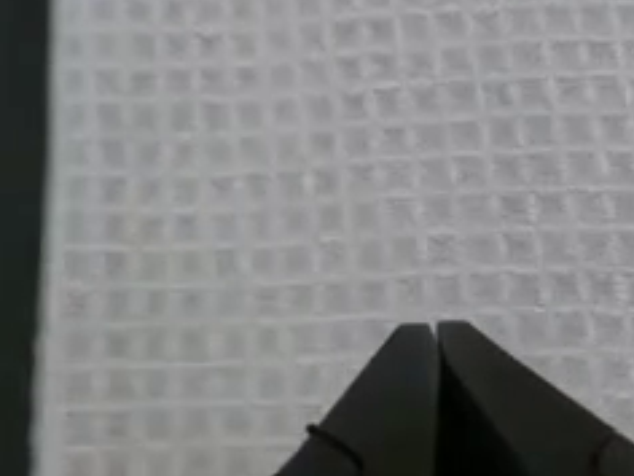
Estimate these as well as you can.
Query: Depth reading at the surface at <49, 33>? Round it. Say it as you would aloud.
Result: Nineteen centimetres
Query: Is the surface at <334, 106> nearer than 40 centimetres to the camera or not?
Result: Yes
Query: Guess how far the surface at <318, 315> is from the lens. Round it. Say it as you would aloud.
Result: Sixteen centimetres
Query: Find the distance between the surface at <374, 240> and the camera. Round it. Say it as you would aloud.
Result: Sixteen centimetres
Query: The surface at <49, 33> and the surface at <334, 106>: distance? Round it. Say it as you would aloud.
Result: Seven centimetres
